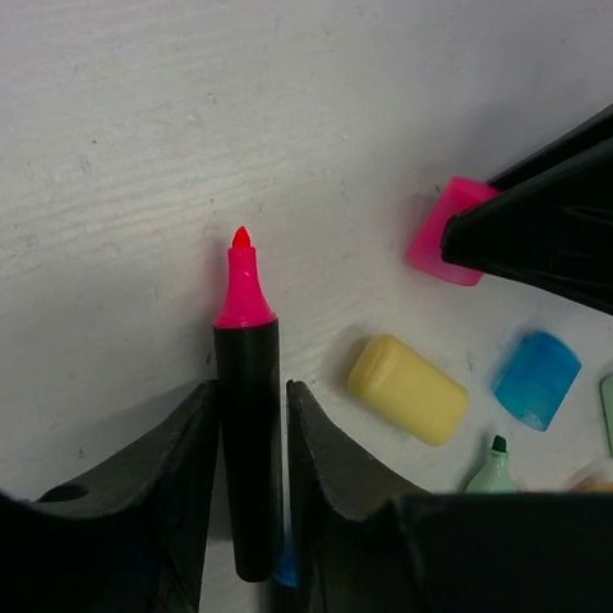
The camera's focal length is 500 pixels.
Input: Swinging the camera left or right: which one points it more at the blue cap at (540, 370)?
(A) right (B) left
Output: A
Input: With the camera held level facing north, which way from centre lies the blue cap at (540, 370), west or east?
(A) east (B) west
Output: A
